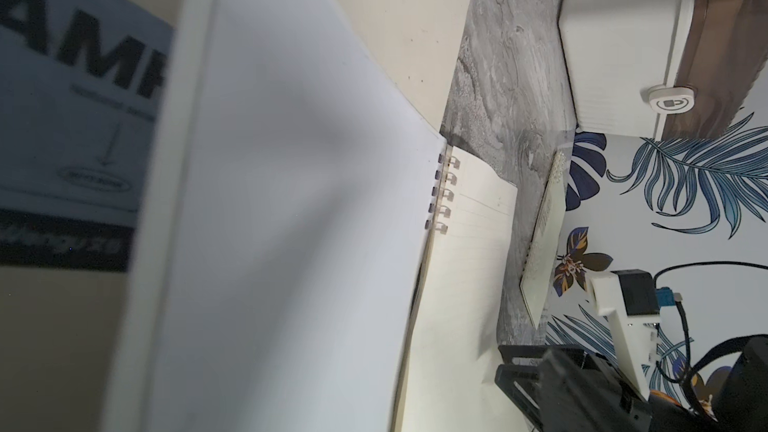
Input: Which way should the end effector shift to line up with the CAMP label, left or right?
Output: left
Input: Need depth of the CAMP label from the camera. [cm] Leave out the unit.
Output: 6.8
